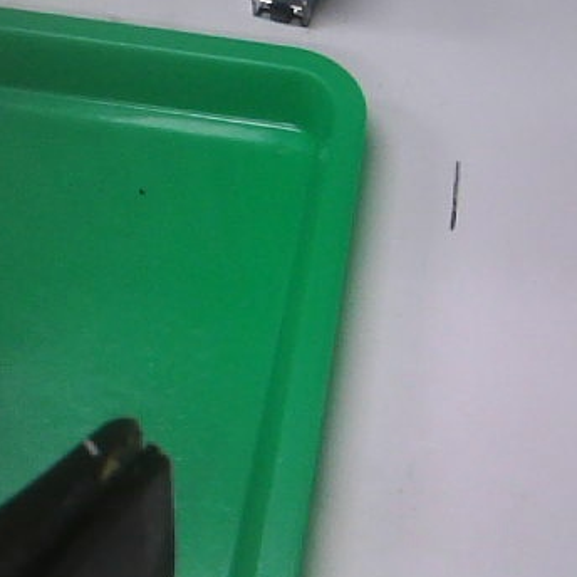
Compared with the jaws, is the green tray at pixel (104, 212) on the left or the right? left
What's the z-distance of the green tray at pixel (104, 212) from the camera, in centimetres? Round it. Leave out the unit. 36
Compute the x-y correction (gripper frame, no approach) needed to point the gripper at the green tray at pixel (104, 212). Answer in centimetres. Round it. left 13, down 4
